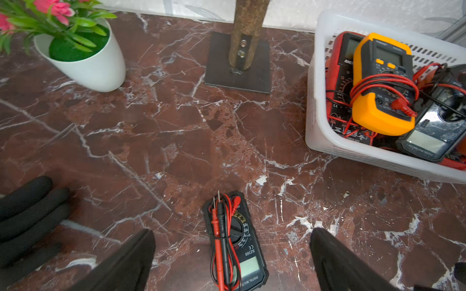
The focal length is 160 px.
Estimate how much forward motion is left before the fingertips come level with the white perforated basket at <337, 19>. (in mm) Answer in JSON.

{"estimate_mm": 312}

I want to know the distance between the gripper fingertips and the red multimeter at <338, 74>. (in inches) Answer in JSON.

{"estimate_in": 11.5}

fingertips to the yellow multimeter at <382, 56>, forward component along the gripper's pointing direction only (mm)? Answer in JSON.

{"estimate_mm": 202}

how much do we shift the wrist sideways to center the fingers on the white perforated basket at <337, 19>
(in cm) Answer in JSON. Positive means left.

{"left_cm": -20.0}

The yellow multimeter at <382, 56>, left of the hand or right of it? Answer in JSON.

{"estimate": "right"}

